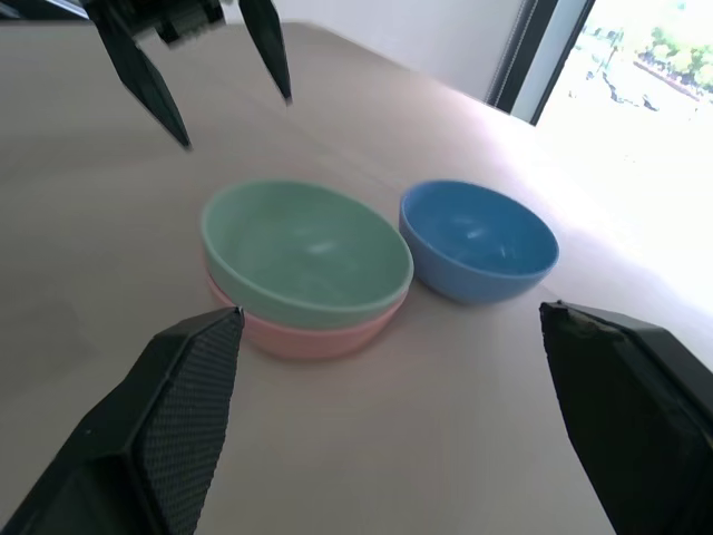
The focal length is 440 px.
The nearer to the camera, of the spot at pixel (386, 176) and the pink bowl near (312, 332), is the pink bowl near (312, 332).
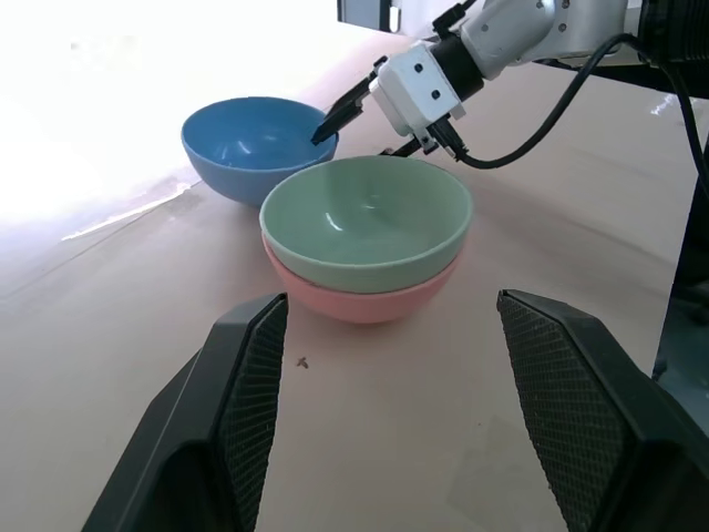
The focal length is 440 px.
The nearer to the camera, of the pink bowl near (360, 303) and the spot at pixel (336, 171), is the pink bowl near (360, 303).
